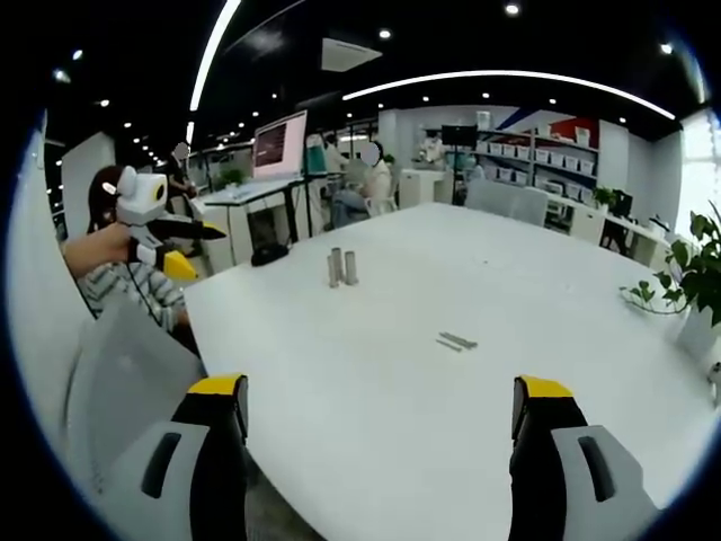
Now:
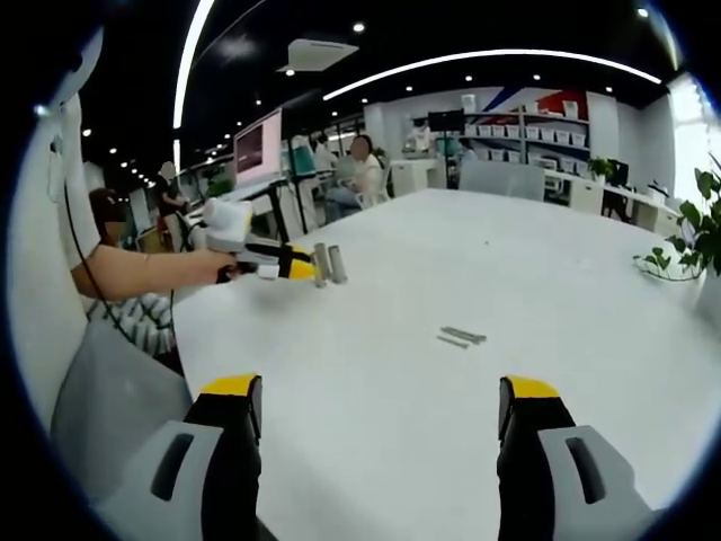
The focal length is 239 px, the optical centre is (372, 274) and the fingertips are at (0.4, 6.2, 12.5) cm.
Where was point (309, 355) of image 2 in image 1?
[321, 346]
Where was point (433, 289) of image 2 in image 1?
[434, 298]
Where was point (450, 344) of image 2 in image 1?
[447, 347]
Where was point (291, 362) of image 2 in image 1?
[304, 350]
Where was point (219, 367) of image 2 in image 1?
[232, 351]
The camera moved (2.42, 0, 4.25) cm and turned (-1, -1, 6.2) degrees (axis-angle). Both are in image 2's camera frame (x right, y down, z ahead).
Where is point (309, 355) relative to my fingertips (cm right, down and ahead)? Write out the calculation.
In image 1: (321, 346)
Lens distortion: too large to triangulate
Depth by eye ≈ 27.1 cm
Right of the camera ≈ -7.6 cm
Down from the camera ≈ 9.8 cm
From the fingertips = (right, down, depth) - fingertips = (-7.6, 9.8, 27.1) - (0.4, 6.2, 12.5) = (-8.0, 3.6, 14.6) cm
Would the fingertips close on that exact spot? no
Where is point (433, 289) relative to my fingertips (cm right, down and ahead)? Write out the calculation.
In image 1: (434, 298)
Lens distortion: small
Without the rotation = (434, 298) rotated by (1, 1, -6.2) degrees = (440, 287)
Shift in x = 440 - 433 = 7 px, too small to triangulate
Depth by eye ≈ 36.2 cm
Right of the camera ≈ 9.4 cm
Down from the camera ≈ 2.2 cm
From the fingertips = (right, down, depth) - fingertips = (9.4, 2.2, 36.2) - (0.4, 6.2, 12.5) = (9.0, -4.0, 23.7) cm
Would the fingertips close on that exact spot? no
